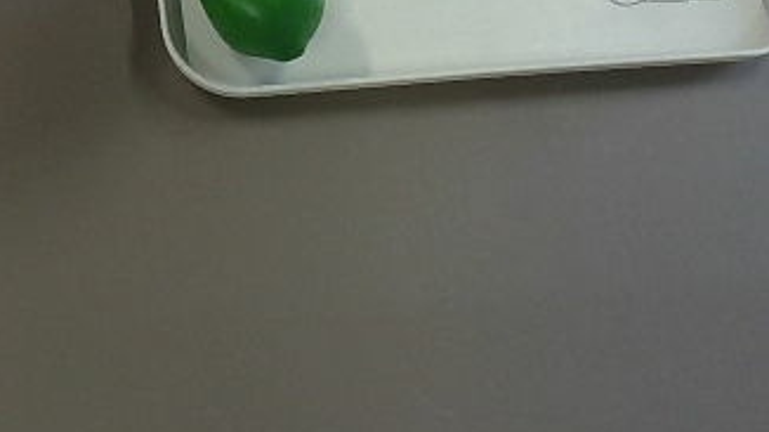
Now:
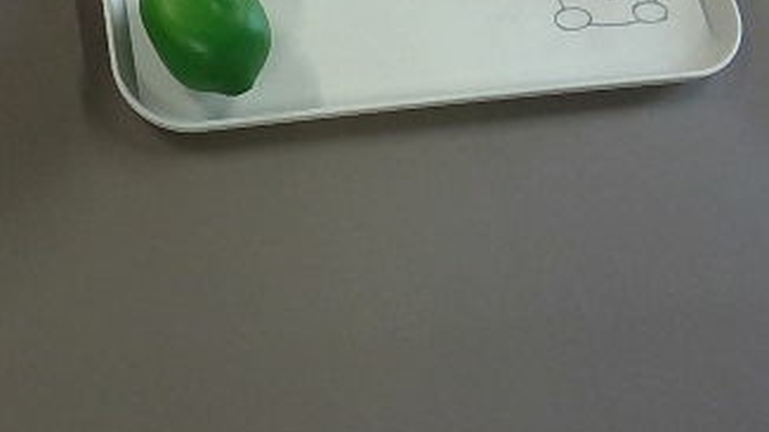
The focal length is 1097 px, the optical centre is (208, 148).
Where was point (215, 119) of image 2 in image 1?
[265, 84]
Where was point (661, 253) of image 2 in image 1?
[712, 233]
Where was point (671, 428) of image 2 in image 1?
[718, 409]
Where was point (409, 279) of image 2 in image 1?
[457, 251]
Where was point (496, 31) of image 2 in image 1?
[550, 5]
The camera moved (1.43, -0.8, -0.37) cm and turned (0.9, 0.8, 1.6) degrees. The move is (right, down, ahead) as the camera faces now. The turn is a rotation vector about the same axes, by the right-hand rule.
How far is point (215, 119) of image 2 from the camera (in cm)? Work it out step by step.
Same point in image 1: (265, 84)
Lens distortion: small
Without the rotation = (265, 84) rotated by (-0.9, -0.8, -1.6) degrees = (248, 100)
Parallax in x = 248 - 215 = 33 px
Pixels from centre = 248 - 208 = 40 px
Depth = (focal length * move right - pixels from centre * move ahead) / parallax = (1097 * 1.43 - 40 * (-0.37)) / 33 = (1568.71 - (-14.8)) / 33 = 1583.51 / 33 = 48.0 cm
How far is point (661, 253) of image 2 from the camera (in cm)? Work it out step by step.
Same point in image 1: (712, 233)
Lens distortion: small
Without the rotation = (712, 233) rotated by (-0.9, -0.8, -1.6) degrees = (697, 236)
Parallax in x = 697 - 661 = 36 px
Pixels from centre = 697 - 208 = 489 px
Depth = (focal length * move right - pixels from centre * move ahead) / parallax = (1097 * 1.43 - 489 * (-0.37)) / 36 = (1568.71 - (-180.93)) / 36 = 1749.64 / 36 = 48.6 cm
